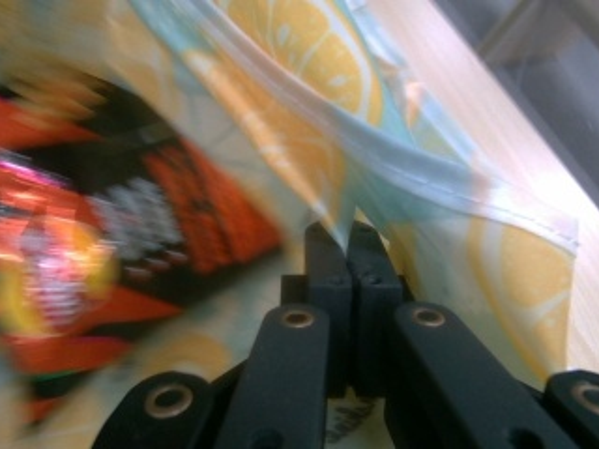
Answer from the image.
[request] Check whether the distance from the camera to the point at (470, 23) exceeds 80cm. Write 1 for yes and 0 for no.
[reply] 1
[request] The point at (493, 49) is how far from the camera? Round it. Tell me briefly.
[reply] Estimated at 154cm.
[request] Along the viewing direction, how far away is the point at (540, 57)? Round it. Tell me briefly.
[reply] Estimated at 167cm.
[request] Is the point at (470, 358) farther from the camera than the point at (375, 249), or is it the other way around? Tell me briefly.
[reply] The point at (375, 249) is farther.
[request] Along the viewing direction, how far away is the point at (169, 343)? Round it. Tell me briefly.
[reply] The camera is 20cm from the point at (169, 343).
